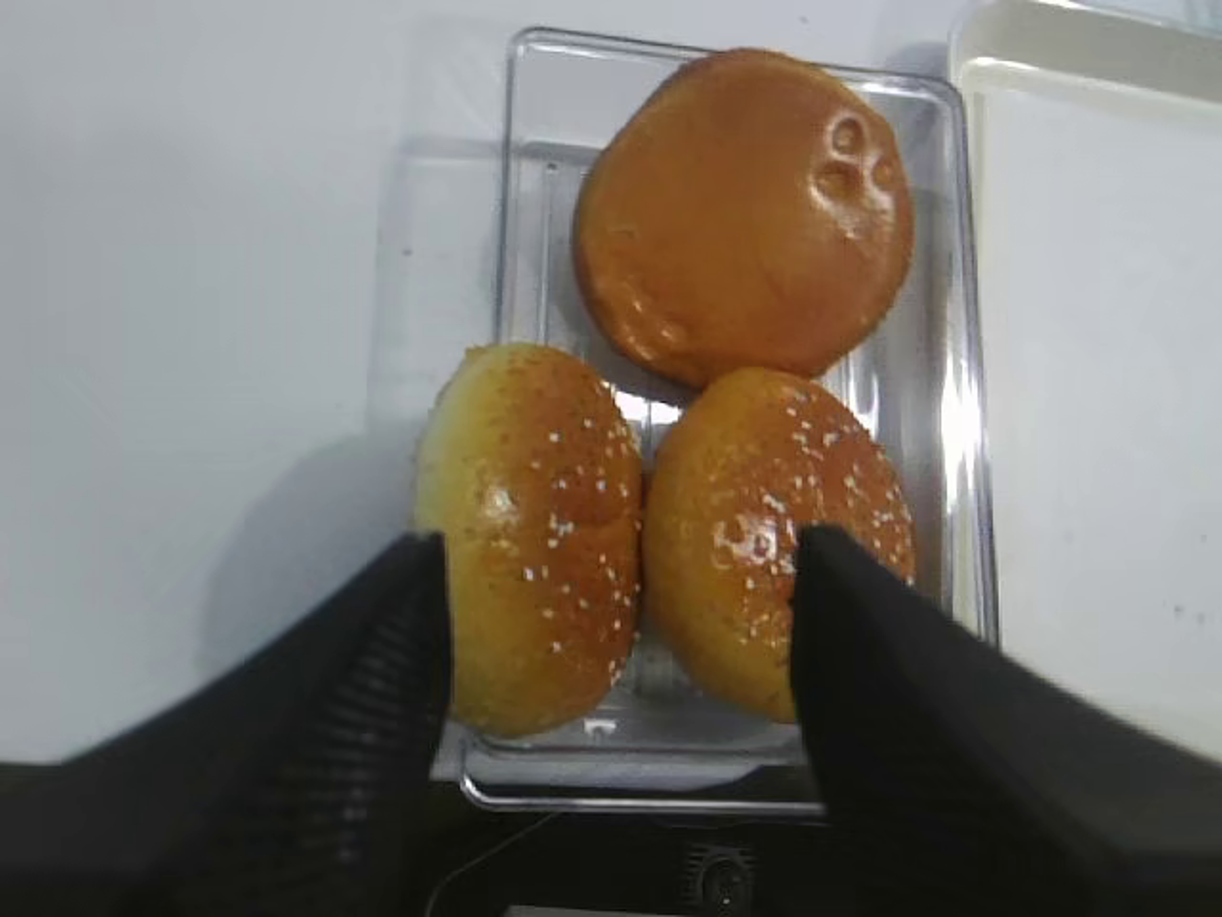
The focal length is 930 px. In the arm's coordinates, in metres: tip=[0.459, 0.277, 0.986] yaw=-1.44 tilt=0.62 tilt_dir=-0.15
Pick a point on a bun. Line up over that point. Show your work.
Bun: at (527, 478)
Spot straight below the gripper: (545, 627)
Gap right in the image ≈ -0.005 m
Gap up in the image ≈ 0.031 m
Image right, in the arm's axes = (cos(yaw), sin(yaw)) = (cos(-1.44), sin(-1.44)) = (0.130, -0.991)
Image up, in the arm's axes = (-sin(yaw), cos(yaw)) = (0.991, 0.130)
Move = gap right · image right + gap up · image up = -0.005 · (0.130, -0.991) + 0.031 · (0.991, 0.130) = (0.030, 0.009) m
New position = tip + move = (0.459, 0.277) + (0.030, 0.009) = (0.489, 0.286) m
Distance to move = √(0.030² + 0.009²) = 0.031 m
Lined up already (within 0.02 m)? 0.031 ≥ 0.02, so no
